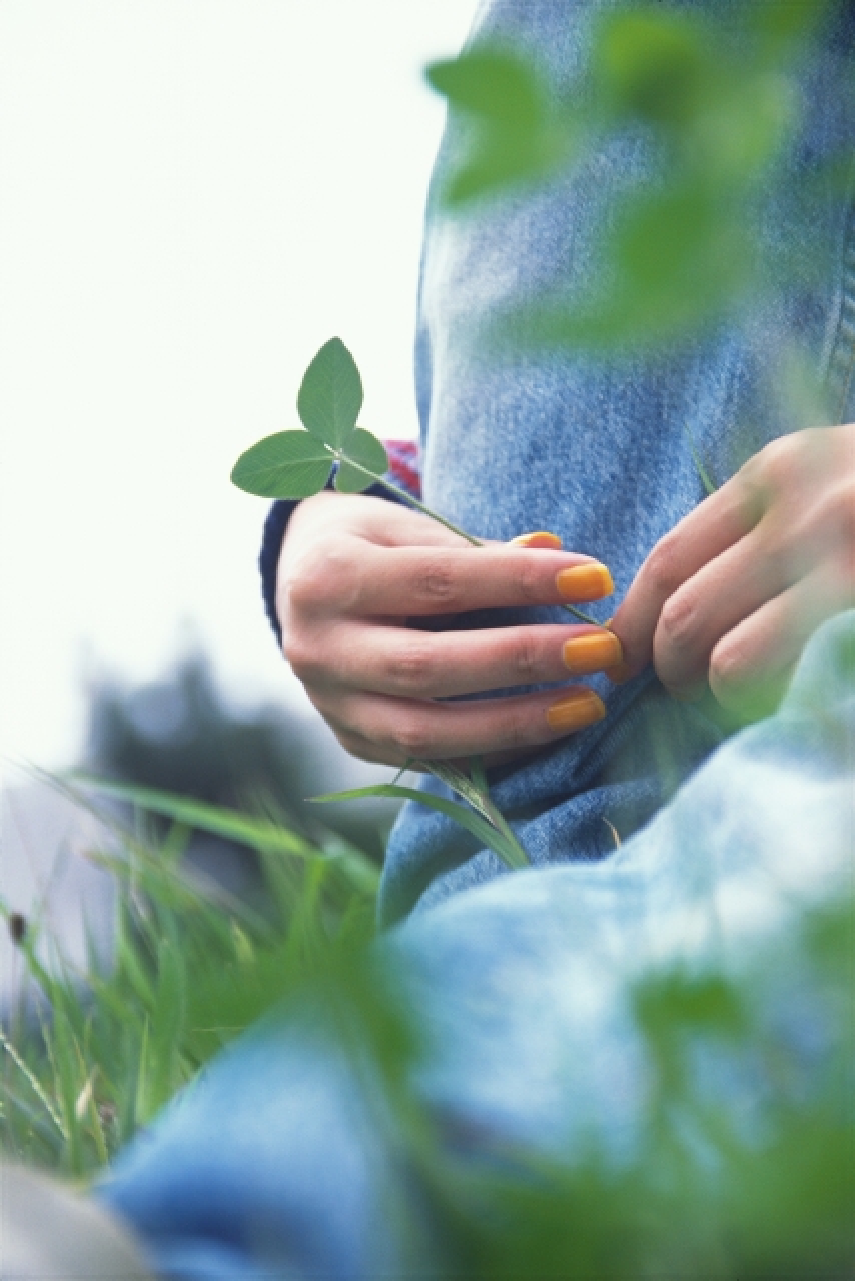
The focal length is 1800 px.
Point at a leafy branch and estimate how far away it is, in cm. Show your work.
Position in the image: (333, 447)
Endpoints: (297, 411), (597, 623)
Span in the image = √((597 − 297)² + (623 − 411)²) = 367 px
True span ≈ 10.1 cm
Depth = focal length × true span / span in the image = 1800 × 10.1 / 367 = 49.5 cm
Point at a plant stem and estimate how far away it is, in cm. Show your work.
Position in the image: (447, 525)
Endpoints: (337, 455), (601, 625)
Span in the image = √((601 − 337)² + (625 − 455)²) = 314 px
True span ≈ 9.1 cm
Depth = focal length × true span / span in the image = 1800 × 9.1 / 314 = 52.2 cm
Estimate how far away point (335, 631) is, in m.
0.630
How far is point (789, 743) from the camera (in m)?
0.415
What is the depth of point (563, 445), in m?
0.644
